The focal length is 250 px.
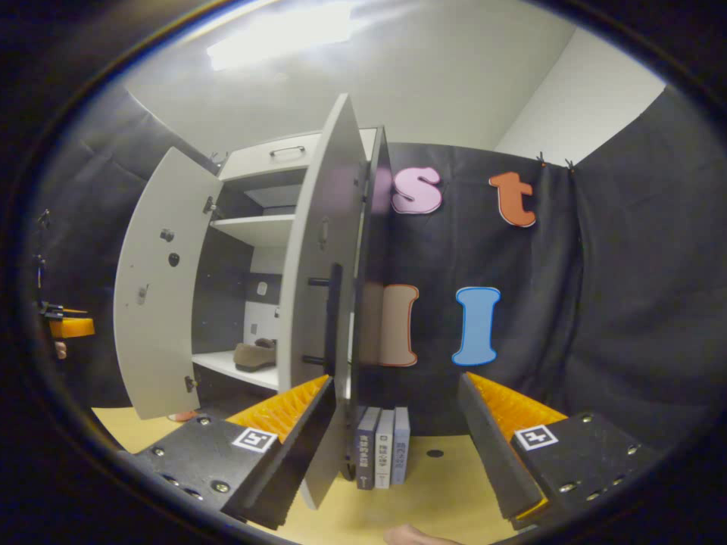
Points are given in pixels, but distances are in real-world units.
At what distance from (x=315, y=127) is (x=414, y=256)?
6.108ft

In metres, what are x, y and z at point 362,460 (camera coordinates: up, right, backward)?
(-0.486, -0.024, -0.397)

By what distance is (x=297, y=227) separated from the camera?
10.11 inches

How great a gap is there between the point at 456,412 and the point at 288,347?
2.644ft

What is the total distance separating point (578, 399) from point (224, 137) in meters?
3.25

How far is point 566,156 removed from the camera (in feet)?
2.56

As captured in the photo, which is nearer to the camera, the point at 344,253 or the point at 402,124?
the point at 344,253

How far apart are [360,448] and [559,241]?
1.00 meters

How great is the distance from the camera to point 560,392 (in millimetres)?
599

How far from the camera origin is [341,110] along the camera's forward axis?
1.012ft

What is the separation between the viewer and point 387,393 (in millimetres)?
768

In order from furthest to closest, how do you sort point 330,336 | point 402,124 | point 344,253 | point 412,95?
point 402,124, point 412,95, point 344,253, point 330,336

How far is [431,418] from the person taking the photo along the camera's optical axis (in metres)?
0.72

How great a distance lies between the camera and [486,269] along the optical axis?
769 mm

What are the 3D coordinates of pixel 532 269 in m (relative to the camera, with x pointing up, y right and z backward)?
(0.018, 0.611, -0.727)

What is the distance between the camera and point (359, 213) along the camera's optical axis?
0.52m

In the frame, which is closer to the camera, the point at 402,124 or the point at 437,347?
the point at 437,347

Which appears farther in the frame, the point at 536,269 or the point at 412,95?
the point at 412,95

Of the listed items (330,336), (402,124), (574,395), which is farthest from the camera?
(402,124)

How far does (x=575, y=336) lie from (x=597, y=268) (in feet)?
1.02

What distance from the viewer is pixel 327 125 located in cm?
29.7

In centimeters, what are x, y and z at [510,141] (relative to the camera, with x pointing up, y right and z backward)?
(128.2, 117.4, -147.8)

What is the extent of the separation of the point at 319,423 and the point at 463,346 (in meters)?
0.77
